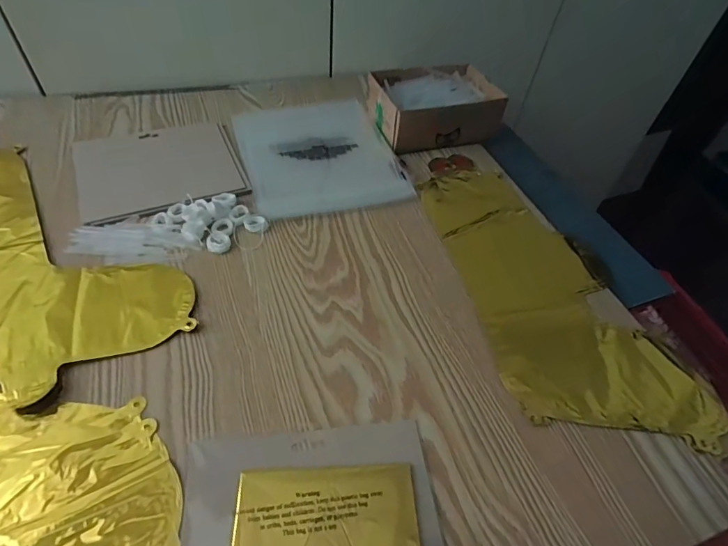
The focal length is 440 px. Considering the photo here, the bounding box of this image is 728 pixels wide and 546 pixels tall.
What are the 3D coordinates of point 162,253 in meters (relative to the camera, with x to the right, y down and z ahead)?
(-0.232, -0.022, 0.502)

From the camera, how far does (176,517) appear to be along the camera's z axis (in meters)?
0.33

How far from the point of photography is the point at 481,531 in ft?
1.12

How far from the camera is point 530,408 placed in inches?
16.25

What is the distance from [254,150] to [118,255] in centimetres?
23.9

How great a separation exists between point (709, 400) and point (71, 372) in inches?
24.63

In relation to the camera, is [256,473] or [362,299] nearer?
[256,473]

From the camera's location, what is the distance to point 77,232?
51.0 cm

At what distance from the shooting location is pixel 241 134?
2.143ft

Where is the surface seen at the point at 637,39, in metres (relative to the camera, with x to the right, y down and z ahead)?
(0.631, -0.540, 1.006)

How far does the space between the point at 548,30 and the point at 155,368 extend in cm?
97.1

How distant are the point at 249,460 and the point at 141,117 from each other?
0.56 m

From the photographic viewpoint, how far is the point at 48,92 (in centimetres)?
68.6

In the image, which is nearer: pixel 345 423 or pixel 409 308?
pixel 345 423

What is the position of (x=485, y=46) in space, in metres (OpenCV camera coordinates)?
(0.285, -0.530, 1.017)

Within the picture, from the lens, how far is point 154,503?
338 millimetres

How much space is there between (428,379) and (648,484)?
0.21 metres

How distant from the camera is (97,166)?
0.59 m

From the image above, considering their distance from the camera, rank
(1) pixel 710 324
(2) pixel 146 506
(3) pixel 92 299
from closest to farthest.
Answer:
1. (2) pixel 146 506
2. (3) pixel 92 299
3. (1) pixel 710 324

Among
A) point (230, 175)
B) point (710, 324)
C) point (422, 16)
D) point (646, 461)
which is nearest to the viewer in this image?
point (646, 461)

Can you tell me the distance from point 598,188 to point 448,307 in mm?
1135

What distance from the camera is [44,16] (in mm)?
617

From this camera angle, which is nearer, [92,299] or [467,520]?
[467,520]
